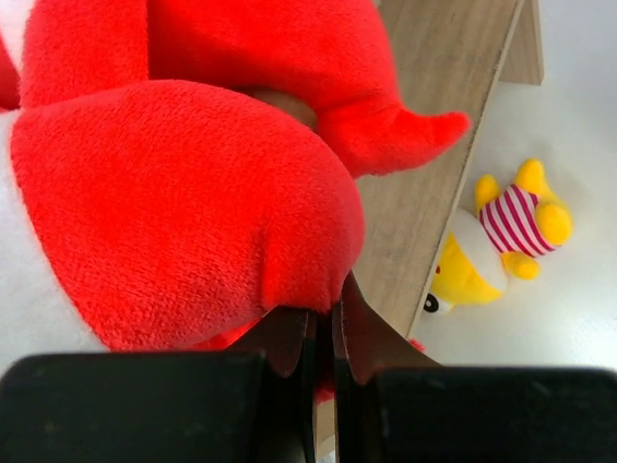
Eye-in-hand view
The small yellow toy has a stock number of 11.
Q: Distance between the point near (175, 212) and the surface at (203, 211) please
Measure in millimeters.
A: 7 millimeters.
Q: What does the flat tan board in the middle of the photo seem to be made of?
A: It seems to be made of wood or a wood-look board.
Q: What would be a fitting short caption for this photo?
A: Gripper beside two soft toys
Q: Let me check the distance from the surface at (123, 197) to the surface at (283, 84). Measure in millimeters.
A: 62 millimeters.
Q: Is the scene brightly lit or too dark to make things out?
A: It is brightly lit, and things are easy to make out.
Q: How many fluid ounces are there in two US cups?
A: There are 16 US fluid ounces in two US cups.
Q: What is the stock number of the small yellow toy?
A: 11
